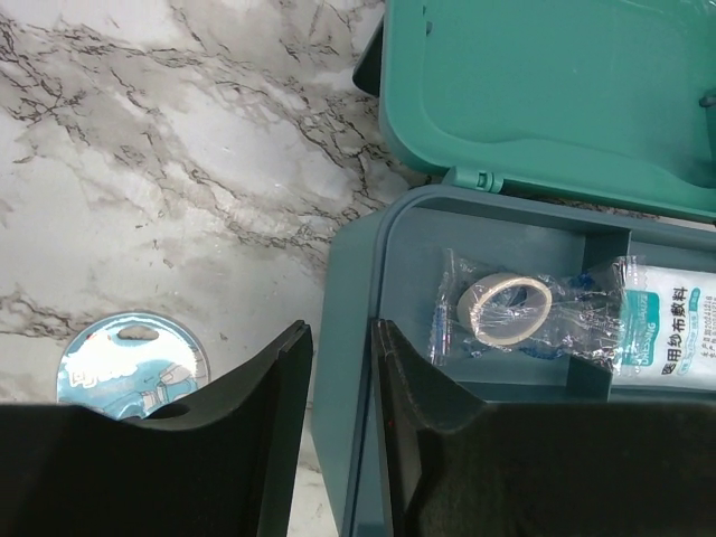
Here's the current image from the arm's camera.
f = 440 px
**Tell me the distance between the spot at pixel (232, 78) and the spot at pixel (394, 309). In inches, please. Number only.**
6.9

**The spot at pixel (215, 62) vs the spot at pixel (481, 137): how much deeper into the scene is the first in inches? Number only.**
2.3

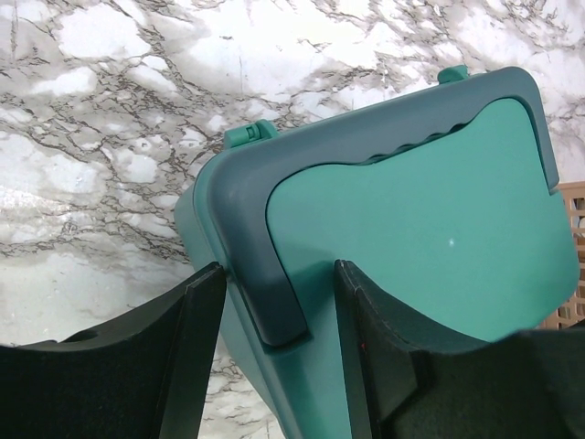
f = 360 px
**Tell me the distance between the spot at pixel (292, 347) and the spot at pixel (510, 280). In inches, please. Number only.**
5.2

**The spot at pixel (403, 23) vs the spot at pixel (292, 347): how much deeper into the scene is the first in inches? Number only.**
8.9

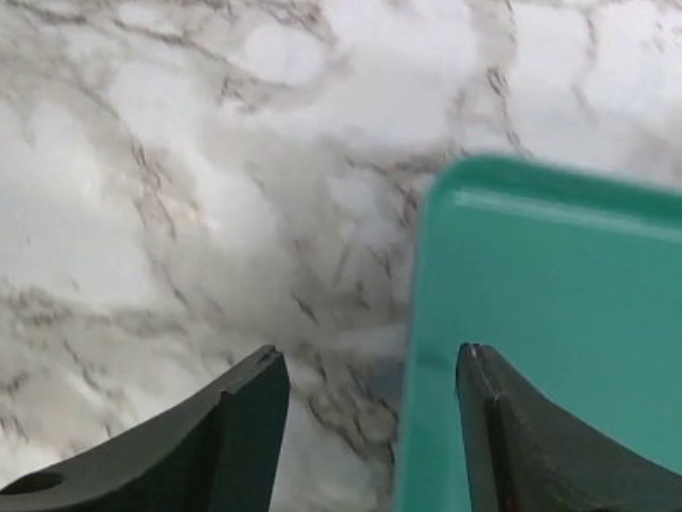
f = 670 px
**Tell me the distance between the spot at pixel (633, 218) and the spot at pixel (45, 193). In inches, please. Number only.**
9.2

